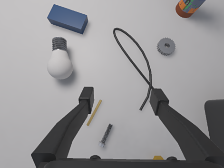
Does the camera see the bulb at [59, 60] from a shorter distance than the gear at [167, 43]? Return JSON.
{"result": true}
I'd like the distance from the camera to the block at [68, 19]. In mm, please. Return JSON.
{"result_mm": 250}
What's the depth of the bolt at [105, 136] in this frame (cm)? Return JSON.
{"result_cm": 22.2}
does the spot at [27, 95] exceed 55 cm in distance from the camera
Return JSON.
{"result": false}
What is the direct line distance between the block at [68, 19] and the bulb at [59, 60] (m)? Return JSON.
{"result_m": 0.097}
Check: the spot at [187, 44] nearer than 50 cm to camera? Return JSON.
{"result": true}
